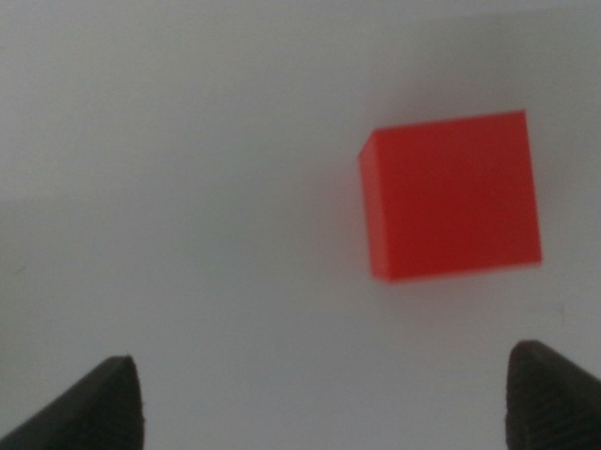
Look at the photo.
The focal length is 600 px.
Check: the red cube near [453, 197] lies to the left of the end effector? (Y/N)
N

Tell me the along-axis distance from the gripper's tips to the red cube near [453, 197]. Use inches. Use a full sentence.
Measured along the approach axis, the fingertips are short of the red cube near [453, 197] by 3.6 inches.

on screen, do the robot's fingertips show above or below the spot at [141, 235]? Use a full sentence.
The robot's fingertips appear below the spot at [141, 235] in the picture.

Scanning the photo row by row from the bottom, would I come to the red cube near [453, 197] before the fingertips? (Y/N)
N.

